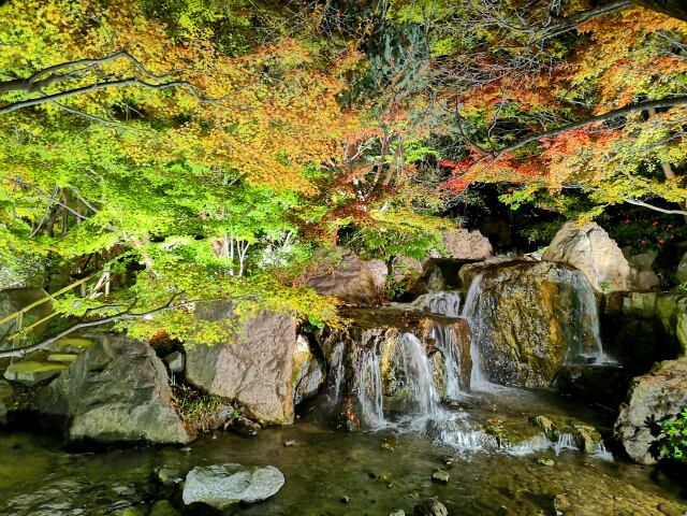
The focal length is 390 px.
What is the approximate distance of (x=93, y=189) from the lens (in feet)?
24.9

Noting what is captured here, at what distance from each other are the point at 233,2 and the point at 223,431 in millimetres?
11786

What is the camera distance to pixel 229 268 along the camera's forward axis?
9.65 metres

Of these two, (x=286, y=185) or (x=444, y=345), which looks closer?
(x=286, y=185)

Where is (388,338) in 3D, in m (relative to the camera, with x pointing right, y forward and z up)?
(1.04, 9.09, -1.88)

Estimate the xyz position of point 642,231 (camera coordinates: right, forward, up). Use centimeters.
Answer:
(1162, 1508, 102)

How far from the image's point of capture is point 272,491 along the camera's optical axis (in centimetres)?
571

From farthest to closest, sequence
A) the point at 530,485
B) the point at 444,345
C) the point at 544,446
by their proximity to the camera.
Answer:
the point at 444,345, the point at 544,446, the point at 530,485

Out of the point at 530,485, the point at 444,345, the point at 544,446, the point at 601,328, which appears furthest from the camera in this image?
the point at 601,328

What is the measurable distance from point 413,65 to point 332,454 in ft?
33.5

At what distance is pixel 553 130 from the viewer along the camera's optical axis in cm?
402

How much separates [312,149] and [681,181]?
1154 cm

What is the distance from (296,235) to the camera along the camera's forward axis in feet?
39.0

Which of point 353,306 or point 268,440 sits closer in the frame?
point 268,440

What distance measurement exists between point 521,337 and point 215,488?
8952 mm

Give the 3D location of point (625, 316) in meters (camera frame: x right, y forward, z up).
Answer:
(8.25, 11.36, -1.71)

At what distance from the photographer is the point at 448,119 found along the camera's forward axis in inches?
475

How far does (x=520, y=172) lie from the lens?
40.3ft

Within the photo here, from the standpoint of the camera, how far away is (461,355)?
1001 centimetres

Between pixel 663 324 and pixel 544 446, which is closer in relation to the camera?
pixel 544 446

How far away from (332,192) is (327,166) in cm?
233

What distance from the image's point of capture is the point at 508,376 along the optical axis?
35.8 ft

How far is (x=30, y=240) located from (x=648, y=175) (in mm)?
18625
